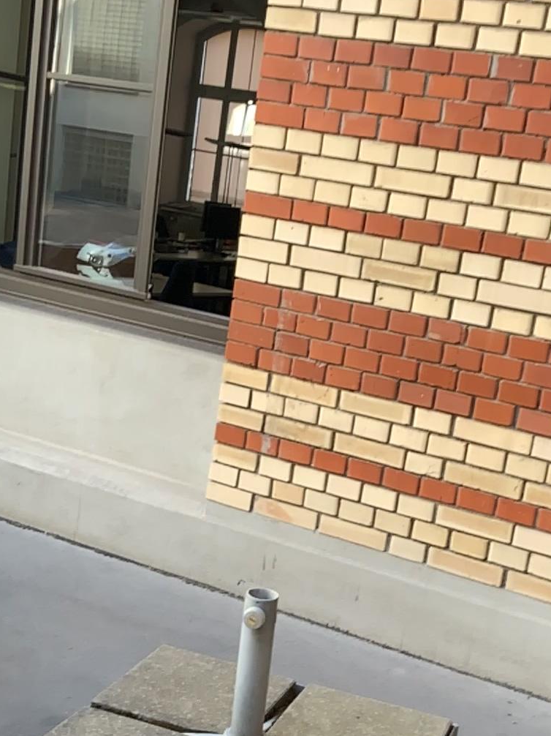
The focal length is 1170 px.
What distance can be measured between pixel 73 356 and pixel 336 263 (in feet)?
4.08

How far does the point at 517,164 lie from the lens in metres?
3.41

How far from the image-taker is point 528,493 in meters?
3.44

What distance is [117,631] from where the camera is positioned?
11.6 ft

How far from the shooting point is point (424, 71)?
140 inches

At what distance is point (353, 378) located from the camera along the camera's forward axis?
373cm

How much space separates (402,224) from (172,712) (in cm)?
164

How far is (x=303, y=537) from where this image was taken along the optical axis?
3847 millimetres

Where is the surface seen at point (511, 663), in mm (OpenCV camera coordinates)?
(725, 905, 3489)

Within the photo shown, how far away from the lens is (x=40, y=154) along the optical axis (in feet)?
15.5

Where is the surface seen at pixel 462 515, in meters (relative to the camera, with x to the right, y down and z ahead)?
(0.58, 0.45, 3.56)

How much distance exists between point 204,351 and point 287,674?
1.23 metres

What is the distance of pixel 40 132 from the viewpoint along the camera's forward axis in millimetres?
4712

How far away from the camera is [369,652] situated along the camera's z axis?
3.61 meters

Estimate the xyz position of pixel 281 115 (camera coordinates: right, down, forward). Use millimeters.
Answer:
(23, -792, 3815)
